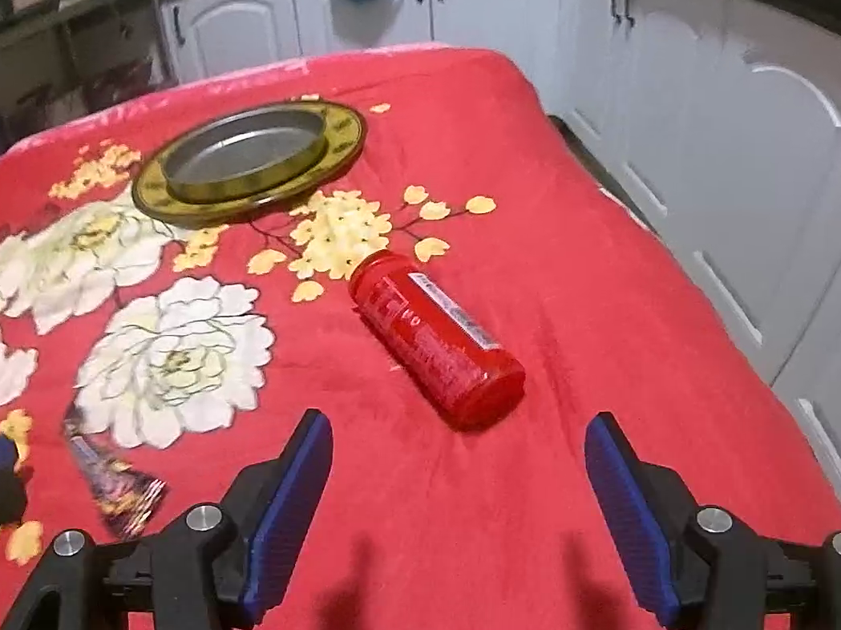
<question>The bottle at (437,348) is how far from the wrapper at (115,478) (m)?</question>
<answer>about 0.150 meters</answer>
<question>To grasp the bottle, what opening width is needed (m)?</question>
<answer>about 0.034 meters</answer>
